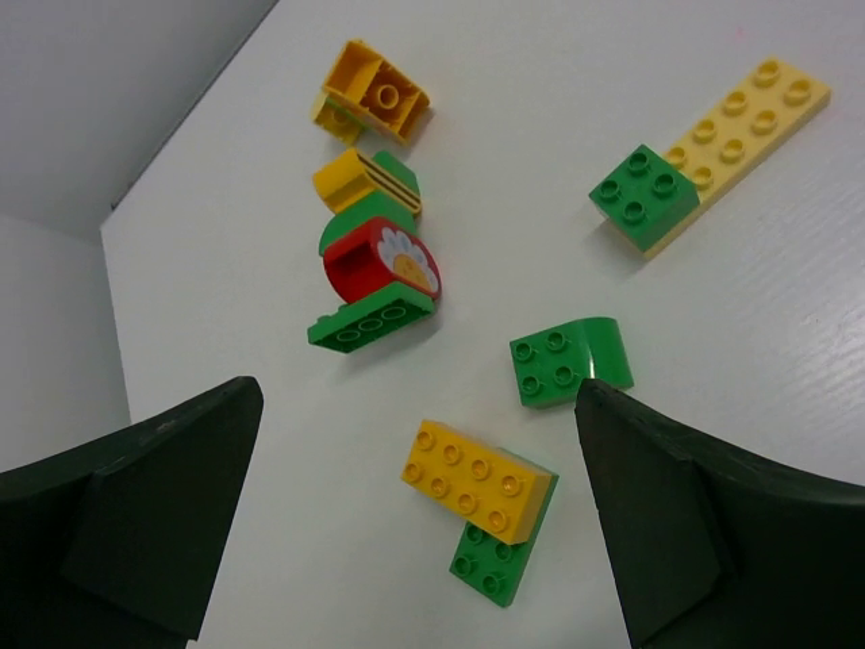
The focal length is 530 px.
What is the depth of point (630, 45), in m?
0.274
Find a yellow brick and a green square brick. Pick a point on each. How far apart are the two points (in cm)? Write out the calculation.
Yellow brick: pixel (496, 490), depth ≈ 22.7 cm
Green square brick: pixel (365, 321), depth ≈ 27.6 cm
Offset across the image ≈ 9.7 cm
Depth offset = 27.6 − 22.7 = 4.9 cm
Total distance = √(offset across the image² + depth offset²) = √(9.7² + 4.9²) = 10.9 cm
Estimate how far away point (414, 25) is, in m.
0.372
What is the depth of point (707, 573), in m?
0.078
